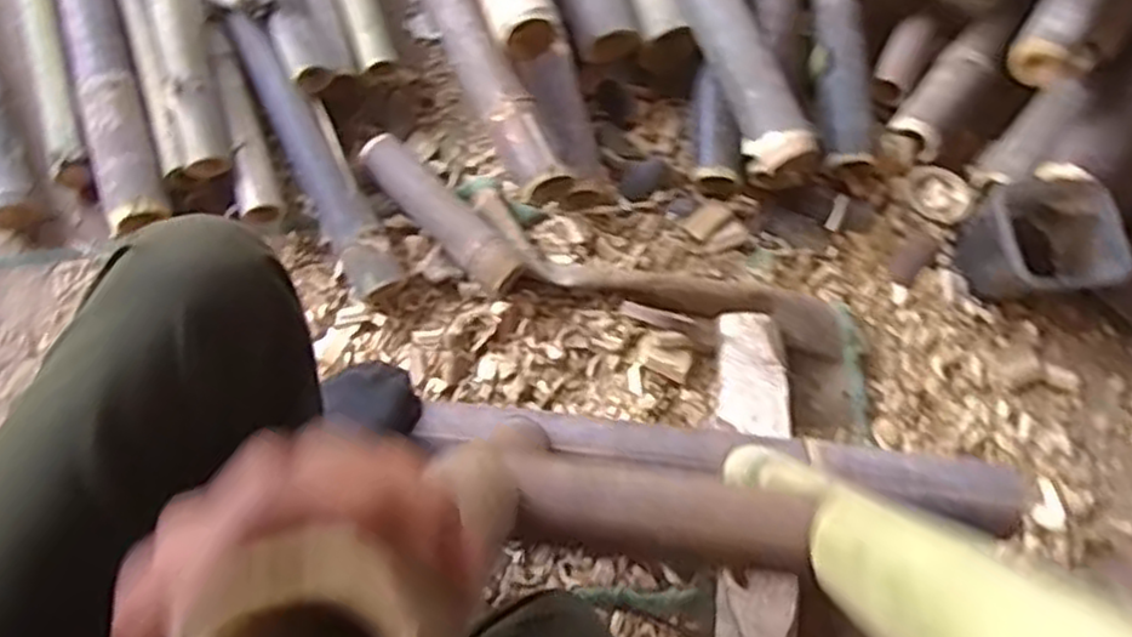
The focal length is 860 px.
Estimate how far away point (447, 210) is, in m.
0.941
